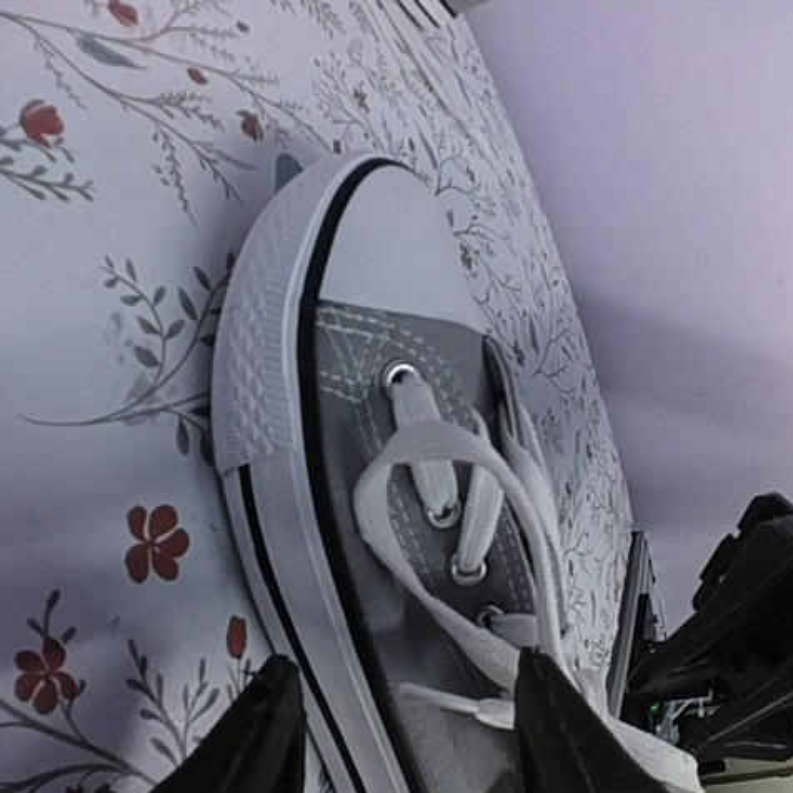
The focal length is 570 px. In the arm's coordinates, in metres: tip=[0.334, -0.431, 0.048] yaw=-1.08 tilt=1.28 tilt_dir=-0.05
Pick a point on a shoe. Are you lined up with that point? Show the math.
Shoe: at (389, 492)
Where the gripper would land if it went straight down: (343, 678)
Error right in the image: about 0.002 m
Error up in the image: about 0.038 m
Image right, in the arm's axes = (cos(yaw), sin(yaw)) = (cos(-1.08), sin(-1.08)) = (0.471, -0.882)
Image up, in the arm's axes = (-sin(yaw), cos(yaw)) = (0.882, 0.471)
Move = error right * image right + error up * image up = 0.002 * (0.471, -0.882) + 0.038 * (0.882, 0.471) = (0.034, 0.016) m
Target = tip + move = (0.334, -0.431) + (0.034, 0.016) = (0.368, -0.415) m
Length of the move = sqrt(0.034^2 + 0.016^2) = 0.038 m
Lined up (within 0.02 m)? 0.038 >= 0.02, so no
